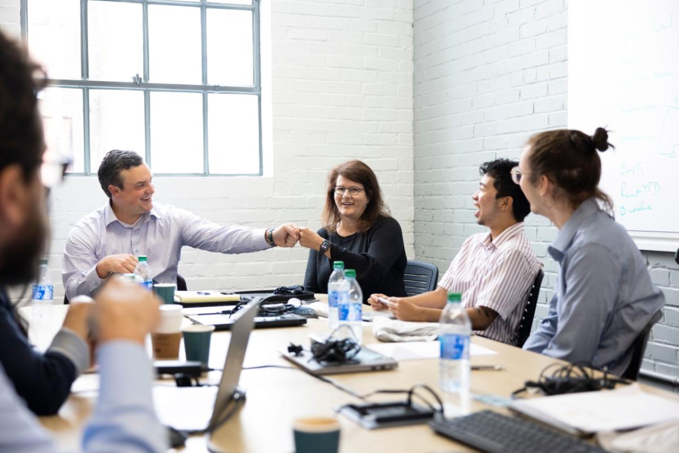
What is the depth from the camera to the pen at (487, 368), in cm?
180.0
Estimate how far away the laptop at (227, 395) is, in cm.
147.4
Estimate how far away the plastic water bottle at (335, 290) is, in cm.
254.1
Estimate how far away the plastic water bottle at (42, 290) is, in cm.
305.7
